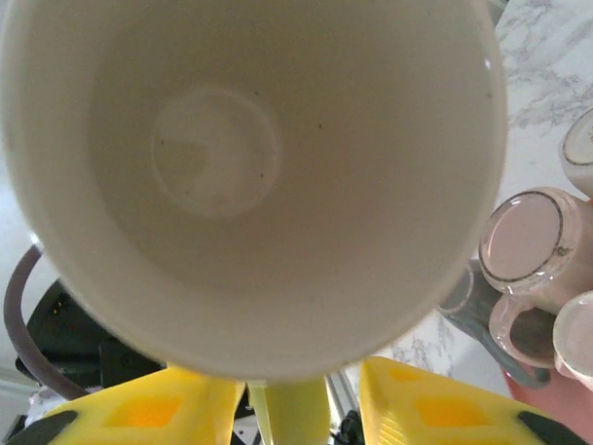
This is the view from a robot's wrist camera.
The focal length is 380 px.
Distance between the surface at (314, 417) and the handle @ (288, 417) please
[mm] Approximately 7 mm.
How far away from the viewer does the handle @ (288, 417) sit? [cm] Around 9.0 cm.
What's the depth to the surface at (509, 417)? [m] About 0.062 m from the camera.
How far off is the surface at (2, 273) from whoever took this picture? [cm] Maybe 67.0 cm.
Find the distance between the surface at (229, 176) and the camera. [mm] Roughly 106 mm.
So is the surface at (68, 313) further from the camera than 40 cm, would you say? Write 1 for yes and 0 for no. 0
